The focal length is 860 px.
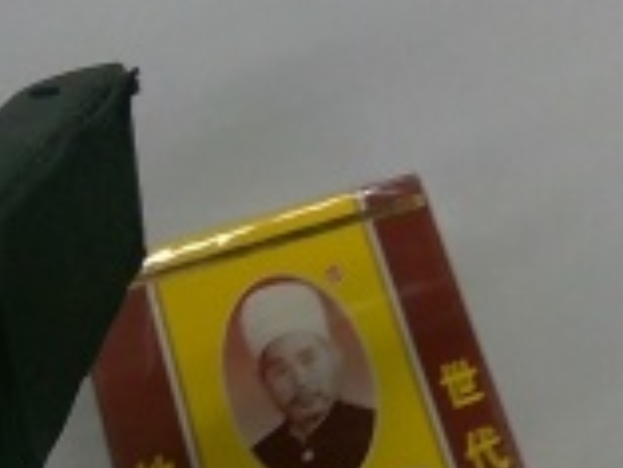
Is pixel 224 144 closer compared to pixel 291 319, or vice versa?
pixel 291 319

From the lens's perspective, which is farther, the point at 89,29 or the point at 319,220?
the point at 89,29

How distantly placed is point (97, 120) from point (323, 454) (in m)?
0.063

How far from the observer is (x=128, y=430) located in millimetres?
132

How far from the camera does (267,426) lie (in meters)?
0.133

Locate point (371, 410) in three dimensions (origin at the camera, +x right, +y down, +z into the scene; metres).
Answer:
(0.009, 0.027, 0.134)

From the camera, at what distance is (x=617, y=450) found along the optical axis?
0.516 feet

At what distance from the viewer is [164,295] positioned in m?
0.137

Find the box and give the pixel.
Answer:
[343,442]

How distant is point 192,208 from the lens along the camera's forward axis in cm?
16.5

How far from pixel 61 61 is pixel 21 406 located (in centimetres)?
10.7

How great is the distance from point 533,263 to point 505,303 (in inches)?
0.39

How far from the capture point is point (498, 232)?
168mm

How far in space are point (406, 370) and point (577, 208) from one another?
58mm

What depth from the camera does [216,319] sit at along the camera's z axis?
13.6 cm

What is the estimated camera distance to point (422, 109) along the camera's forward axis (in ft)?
0.572

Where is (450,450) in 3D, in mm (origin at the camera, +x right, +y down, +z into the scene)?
(21, 33, 133)

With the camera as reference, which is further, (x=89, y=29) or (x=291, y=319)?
(x=89, y=29)
